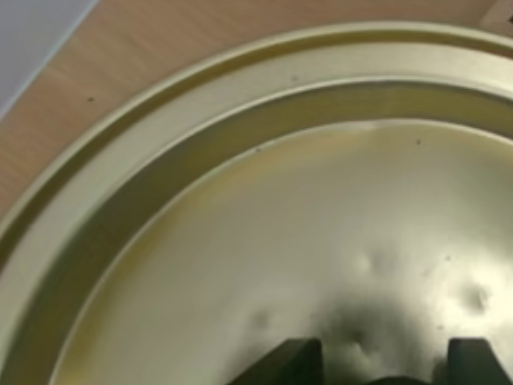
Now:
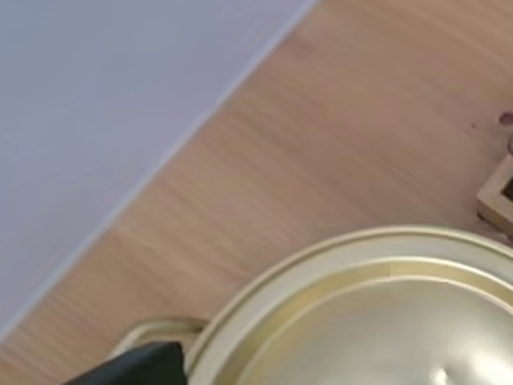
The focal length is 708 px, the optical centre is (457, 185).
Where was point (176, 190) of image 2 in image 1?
[117, 27]
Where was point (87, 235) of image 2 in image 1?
[15, 83]
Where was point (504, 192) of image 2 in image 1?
out of view
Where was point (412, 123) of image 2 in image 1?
out of view
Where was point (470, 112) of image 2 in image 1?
out of view
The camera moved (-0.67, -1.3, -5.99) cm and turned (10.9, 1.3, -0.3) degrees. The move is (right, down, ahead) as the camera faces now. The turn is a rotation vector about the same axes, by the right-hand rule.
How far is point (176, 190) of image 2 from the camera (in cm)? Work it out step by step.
Match in image 1: (117, 27)
Lens distortion: small
With the camera's turn undone = (117, 27) rotated by (-10.9, -1.3, 0.3) degrees = (106, 161)
Shift in x = 106 − 176 = -70 px
Pixels from centre = 106 − 457 = -351 px
Depth = (focal length × move right − pixels from centre × move ahead) ÷ shift = (708 × (-0.67) − (-351) × (-5.99)) ÷ (-70) = (-474.36 − 2102.49) ÷ (-70) = -2576.85 ÷ (-70) = 36.8 cm
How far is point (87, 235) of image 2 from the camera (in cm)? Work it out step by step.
Match in image 1: (15, 83)
Lens distortion: too large to triangulate
Depth ≈ 35.1 cm
